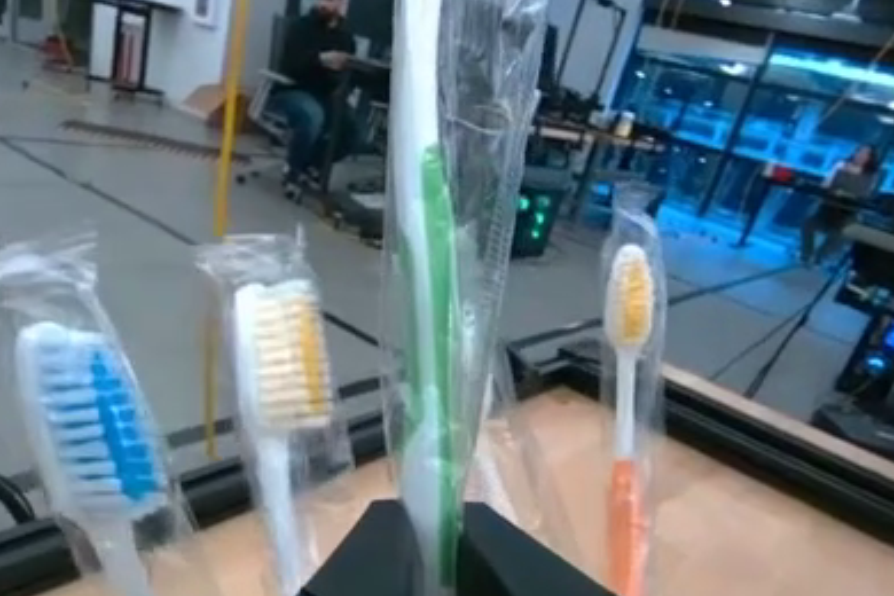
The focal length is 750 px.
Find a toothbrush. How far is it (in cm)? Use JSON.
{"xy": [104, 475], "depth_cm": 10.6}
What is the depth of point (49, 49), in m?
5.57
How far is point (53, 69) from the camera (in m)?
5.62
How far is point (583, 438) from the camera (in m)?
0.52
